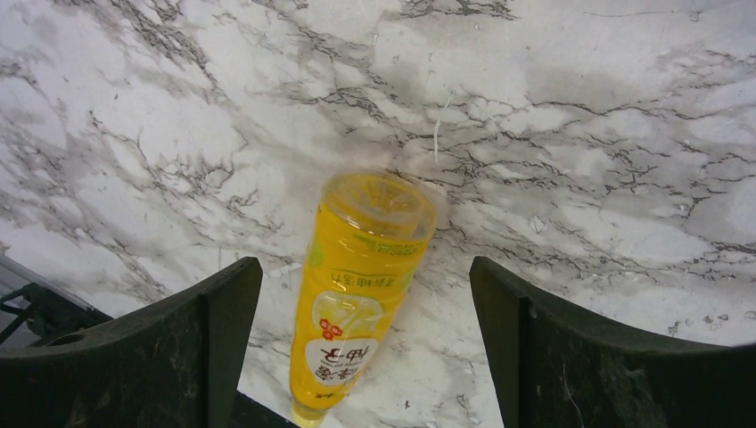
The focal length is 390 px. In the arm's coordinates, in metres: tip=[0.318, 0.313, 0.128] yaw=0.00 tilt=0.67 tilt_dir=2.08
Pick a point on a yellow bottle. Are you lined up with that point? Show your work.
Yellow bottle: at (376, 214)
Going straight down, the gripper lands at: (409, 217)
Offset right in the image ≈ -0.015 m
Offset up in the image ≈ 0.004 m
Image right, in the arm's axes = (cos(yaw), sin(yaw)) = (cos(0.00), sin(0.00)) = (1.000, 0.000)
Image up, in the arm's axes = (-sin(yaw), cos(yaw)) = (0.000, 1.000)
Move = offset right · image right + offset up · image up = -0.015 · (1.000, 0.000) + 0.004 · (0.000, 1.000) = (-0.015, 0.004) m
Goal = tip + move = (0.318, 0.313) + (-0.015, 0.004) = (0.303, 0.317) m
Length of the move = √((-0.015)² + 0.004²) = 0.016 m
Lined up (within 0.02 m)? 0.016 < 0.02, so yes
